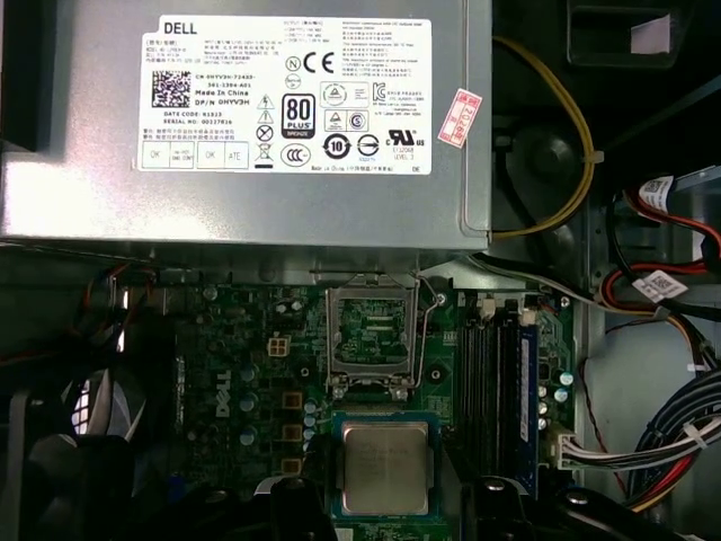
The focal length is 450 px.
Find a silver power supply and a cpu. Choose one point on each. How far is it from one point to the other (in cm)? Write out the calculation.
Silver power supply: at (247, 113), depth ~ 11.7 cm
Cpu: at (386, 467), depth ~ 15.2 cm
Gap in the image plane ~ 11.5 cm
Depth gap = 15.2 - 11.7 = 3.5 cm
Distance = sqrt(gap in the image plane**2 + depth gap**2) = sqrt(11.5**2 + 3.5**2) = 12.0 cm
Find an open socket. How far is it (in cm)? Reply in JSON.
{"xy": [373, 329], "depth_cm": 25.8}
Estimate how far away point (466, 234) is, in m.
0.118
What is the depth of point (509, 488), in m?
0.107
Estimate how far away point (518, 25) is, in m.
0.162
